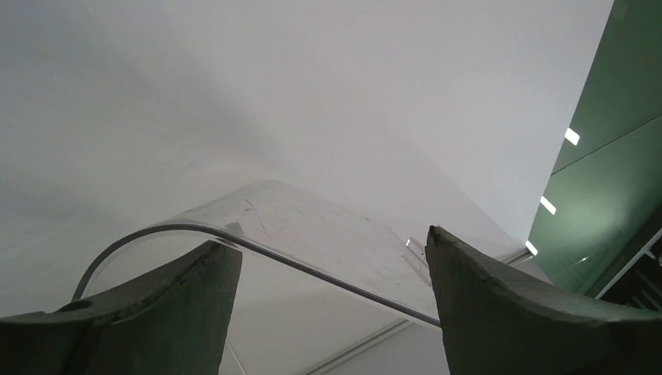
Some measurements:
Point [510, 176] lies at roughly 72.5 cm from the camera.
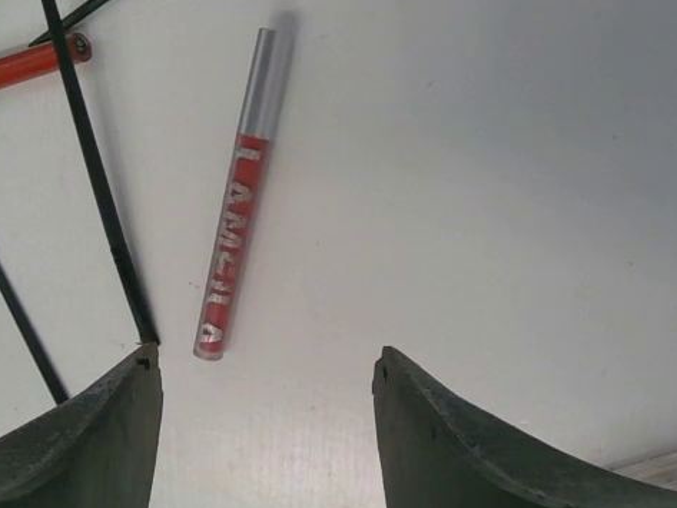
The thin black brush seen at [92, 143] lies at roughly 26.6 cm from the camera.
